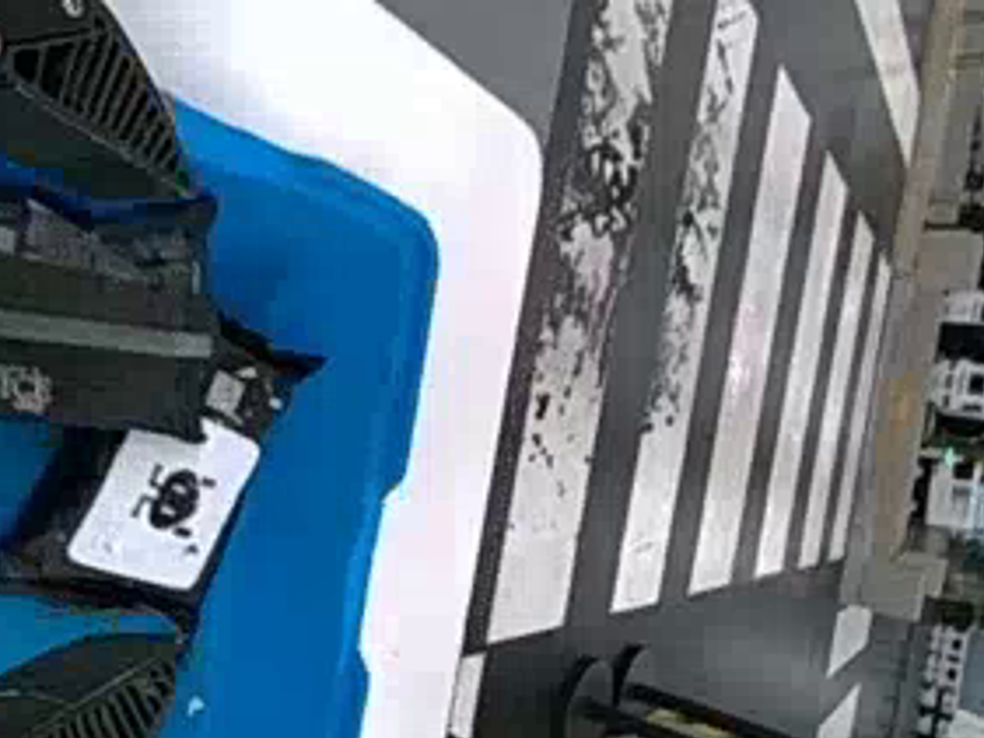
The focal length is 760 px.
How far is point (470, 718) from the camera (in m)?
1.940
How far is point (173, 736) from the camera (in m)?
0.347
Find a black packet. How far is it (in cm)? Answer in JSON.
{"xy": [117, 540], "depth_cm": 27.8}
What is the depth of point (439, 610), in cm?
49.5
